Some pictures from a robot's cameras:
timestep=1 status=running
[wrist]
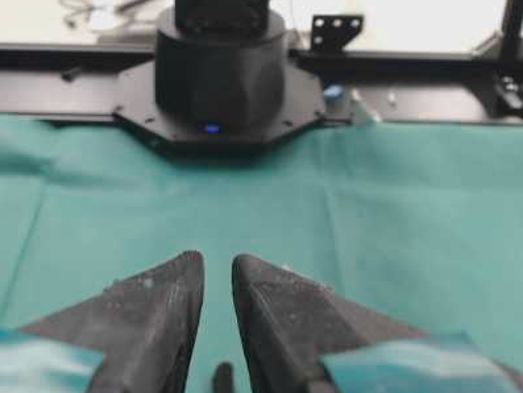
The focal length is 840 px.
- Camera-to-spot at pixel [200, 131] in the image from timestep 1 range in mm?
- It's about 762 mm away.
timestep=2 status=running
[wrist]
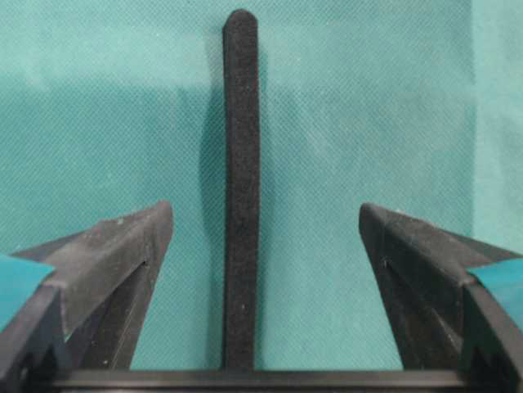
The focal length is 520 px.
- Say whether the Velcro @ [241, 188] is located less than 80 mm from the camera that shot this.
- no
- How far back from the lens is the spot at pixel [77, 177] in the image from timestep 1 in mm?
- It's 724 mm away.
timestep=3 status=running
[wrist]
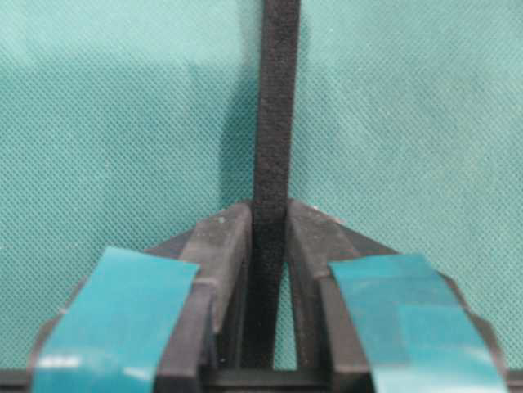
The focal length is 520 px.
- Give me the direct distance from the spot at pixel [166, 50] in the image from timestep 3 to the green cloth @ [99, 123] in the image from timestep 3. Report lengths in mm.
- Straight line: 27 mm.
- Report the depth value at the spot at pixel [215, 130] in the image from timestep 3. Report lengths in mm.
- Maybe 140 mm.
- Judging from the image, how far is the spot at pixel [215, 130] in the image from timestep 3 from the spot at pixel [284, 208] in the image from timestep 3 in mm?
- It's about 28 mm.
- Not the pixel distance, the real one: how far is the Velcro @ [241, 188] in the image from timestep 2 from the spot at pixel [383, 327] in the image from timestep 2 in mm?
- It comes to 75 mm.
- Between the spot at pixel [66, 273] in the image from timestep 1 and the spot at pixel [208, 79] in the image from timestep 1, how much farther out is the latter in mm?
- Looks like 134 mm.
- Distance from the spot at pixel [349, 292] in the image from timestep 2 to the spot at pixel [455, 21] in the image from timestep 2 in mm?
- Estimated: 112 mm.
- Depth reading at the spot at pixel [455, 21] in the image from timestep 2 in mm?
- It's about 200 mm away.
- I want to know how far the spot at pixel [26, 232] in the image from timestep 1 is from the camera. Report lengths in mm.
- The depth is 655 mm.
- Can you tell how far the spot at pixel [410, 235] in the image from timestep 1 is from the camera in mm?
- Close to 690 mm.
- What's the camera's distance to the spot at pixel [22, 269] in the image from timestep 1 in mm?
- Looks like 614 mm.
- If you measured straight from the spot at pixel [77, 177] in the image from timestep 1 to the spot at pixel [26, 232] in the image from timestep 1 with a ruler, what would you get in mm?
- roughly 87 mm
